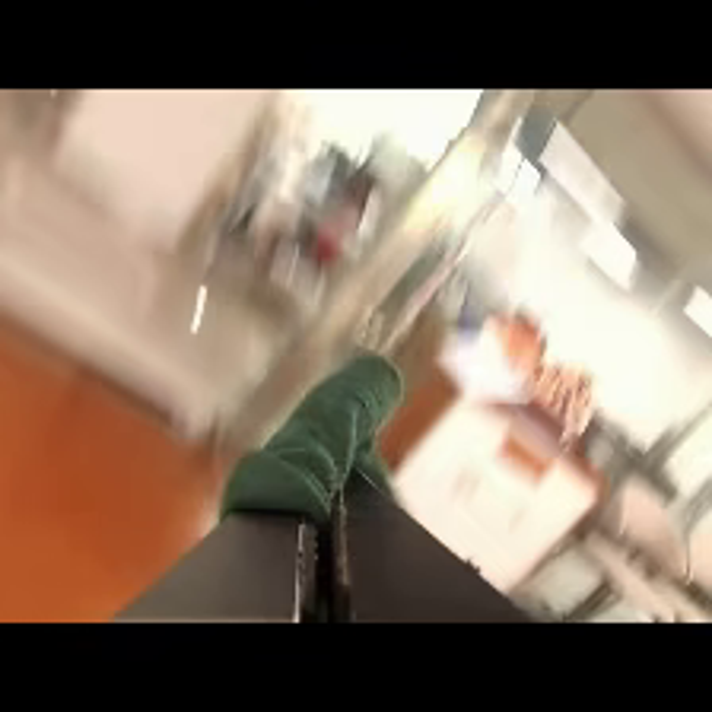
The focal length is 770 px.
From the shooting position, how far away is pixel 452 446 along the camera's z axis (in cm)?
248.1

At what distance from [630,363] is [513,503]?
38.30 inches

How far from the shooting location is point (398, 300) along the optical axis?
279.2cm

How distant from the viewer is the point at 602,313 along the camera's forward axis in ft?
9.951

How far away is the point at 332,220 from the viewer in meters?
2.739

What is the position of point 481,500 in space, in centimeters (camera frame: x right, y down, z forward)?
(49.3, 43.4, 250.6)

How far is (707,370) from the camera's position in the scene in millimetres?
3130

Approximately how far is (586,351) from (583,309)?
17.1 cm

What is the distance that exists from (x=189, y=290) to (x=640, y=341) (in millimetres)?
1809

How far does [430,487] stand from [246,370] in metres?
0.732

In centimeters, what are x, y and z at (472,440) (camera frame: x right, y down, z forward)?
(45.6, 23.3, 247.5)

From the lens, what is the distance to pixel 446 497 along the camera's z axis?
250.9 centimetres

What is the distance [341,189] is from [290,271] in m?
0.345

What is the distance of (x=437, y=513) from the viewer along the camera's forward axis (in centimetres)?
252.2

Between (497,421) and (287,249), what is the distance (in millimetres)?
957

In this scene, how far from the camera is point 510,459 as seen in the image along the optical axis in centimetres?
248.0

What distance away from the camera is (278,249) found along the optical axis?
107.93 inches

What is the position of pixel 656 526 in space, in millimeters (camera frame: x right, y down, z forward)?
(1262, 613, 2963)
